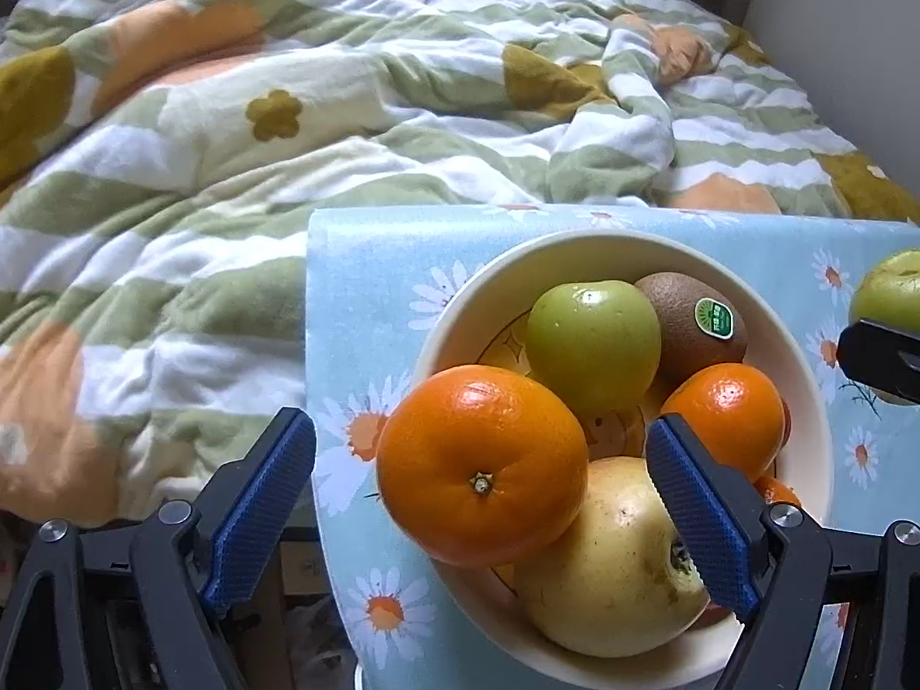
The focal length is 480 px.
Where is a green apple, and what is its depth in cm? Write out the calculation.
Location: (592, 335)
Edges: (589, 283), (598, 414)
Size in pixels = √((598 − 589)² + (414 − 283)²) = 131 px
True size ≈ 5.0 cm
Distance = focal length × true size / size in pixels = 480 × 5.0 / 131 = 18.3 cm
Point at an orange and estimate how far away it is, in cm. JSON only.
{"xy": [484, 462], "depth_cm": 10.9}
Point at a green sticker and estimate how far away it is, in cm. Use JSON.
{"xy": [712, 314], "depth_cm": 19.6}
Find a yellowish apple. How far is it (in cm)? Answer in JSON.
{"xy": [617, 585], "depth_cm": 11.0}
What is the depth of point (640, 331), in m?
0.173
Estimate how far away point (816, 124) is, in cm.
75.2
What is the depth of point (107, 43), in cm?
40.4
